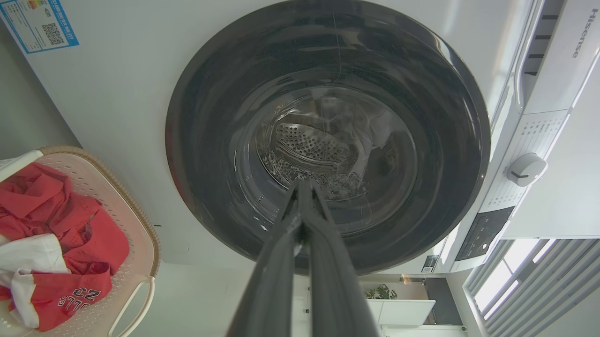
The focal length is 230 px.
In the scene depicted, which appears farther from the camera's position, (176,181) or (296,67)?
(176,181)

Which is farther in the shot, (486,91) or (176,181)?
(176,181)

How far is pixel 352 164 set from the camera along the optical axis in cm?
39.9

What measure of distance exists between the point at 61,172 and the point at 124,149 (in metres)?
0.094

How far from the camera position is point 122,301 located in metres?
0.389

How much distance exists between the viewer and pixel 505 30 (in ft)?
0.821

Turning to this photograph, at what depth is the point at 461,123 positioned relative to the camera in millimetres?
280

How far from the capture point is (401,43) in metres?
0.247

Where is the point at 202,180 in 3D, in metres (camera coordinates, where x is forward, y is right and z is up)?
(0.385, -0.164, -0.003)

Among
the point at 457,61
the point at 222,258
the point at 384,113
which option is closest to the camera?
the point at 457,61

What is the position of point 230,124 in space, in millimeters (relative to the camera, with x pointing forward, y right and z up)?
(340, -103, 81)

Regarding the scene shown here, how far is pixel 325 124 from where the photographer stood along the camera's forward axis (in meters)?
0.361

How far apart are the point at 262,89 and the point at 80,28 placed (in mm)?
256

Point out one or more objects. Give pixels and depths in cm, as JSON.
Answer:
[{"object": "basket", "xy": [140, 243], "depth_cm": 42.1}]

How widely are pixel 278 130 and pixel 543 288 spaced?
236.4 cm

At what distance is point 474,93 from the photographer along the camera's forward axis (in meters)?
0.259

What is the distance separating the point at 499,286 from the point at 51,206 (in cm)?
293.0

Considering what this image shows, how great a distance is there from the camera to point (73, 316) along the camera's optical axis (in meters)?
0.356
